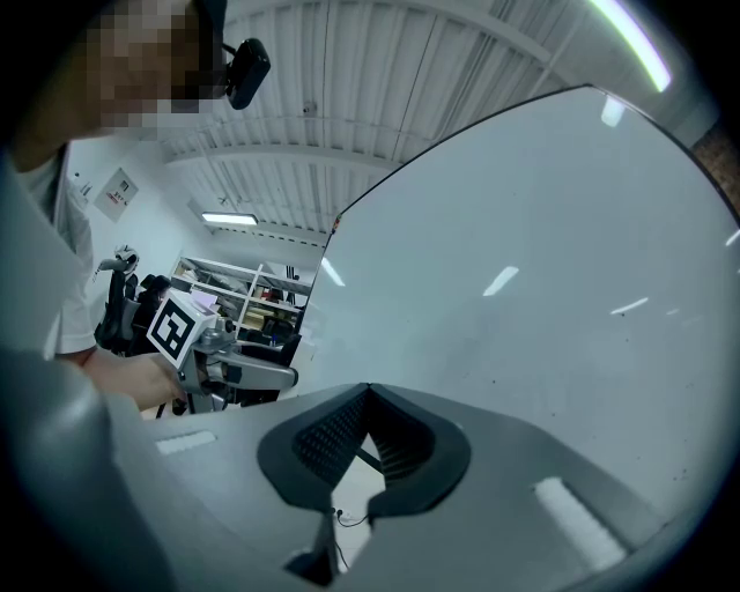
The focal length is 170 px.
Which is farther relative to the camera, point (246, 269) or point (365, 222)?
point (246, 269)

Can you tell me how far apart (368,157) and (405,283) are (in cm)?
191.7

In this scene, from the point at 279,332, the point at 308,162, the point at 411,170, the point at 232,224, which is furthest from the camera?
the point at 232,224

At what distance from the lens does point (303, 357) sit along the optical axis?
19.7 centimetres

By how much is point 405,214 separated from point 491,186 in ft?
0.775

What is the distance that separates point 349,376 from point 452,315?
0.873ft

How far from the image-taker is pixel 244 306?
7.087 ft

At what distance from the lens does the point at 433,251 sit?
34.2cm

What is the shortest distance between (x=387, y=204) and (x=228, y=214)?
2.748m

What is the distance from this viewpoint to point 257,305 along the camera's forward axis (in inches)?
90.86

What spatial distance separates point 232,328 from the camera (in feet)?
0.686

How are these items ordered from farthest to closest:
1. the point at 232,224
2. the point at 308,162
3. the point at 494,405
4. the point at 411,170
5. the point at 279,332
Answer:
the point at 232,224 → the point at 308,162 → the point at 279,332 → the point at 411,170 → the point at 494,405

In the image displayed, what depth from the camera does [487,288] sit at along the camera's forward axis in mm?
235

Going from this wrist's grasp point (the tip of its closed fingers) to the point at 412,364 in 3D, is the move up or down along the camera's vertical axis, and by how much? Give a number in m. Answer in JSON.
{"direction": "down", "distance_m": 0.067}

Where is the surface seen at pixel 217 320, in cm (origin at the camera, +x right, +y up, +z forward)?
(-20.3, -3.6, 18.6)

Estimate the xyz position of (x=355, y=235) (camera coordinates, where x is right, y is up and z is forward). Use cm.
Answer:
(-6.2, 22.8, 65.8)

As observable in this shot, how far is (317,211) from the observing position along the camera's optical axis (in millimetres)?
2536

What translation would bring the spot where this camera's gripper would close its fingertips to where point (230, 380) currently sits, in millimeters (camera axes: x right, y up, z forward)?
(-147, -42, 42)

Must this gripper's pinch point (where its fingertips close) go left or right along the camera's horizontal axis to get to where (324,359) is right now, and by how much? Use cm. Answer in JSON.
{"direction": "left", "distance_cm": 13.1}

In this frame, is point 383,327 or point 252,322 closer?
point 383,327

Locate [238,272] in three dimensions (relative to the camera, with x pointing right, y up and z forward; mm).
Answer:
(-2376, 388, 2682)

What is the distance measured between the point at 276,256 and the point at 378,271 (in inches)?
139.92

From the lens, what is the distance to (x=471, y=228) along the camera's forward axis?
292 mm

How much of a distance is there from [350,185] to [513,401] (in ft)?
8.090

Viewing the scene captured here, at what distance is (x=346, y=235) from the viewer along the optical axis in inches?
28.81

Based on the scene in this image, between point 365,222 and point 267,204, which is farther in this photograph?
point 267,204

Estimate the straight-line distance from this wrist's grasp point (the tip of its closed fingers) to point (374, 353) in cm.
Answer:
25.8
